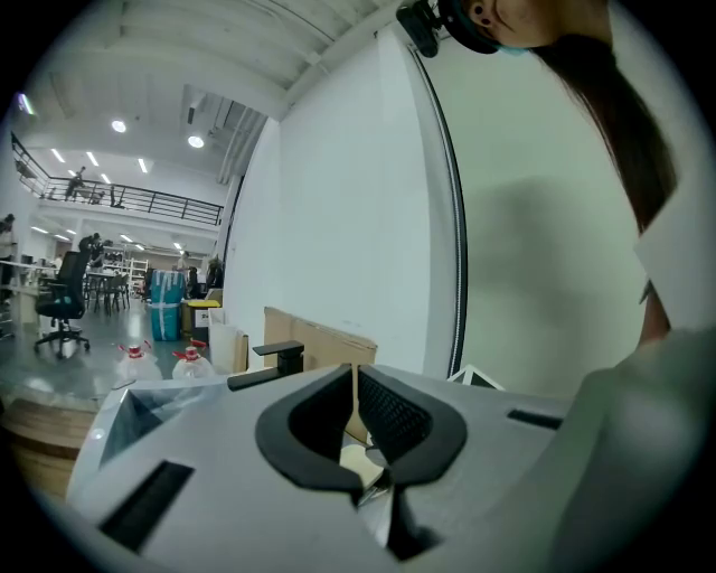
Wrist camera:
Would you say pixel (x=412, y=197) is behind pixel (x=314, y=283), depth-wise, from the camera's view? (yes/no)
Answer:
No
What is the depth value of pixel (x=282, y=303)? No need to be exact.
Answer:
62 centimeters
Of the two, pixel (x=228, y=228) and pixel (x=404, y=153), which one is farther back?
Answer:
Pixel (x=228, y=228)
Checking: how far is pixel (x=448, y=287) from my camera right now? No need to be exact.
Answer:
34 centimeters
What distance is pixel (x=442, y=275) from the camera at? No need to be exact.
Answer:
29 centimeters
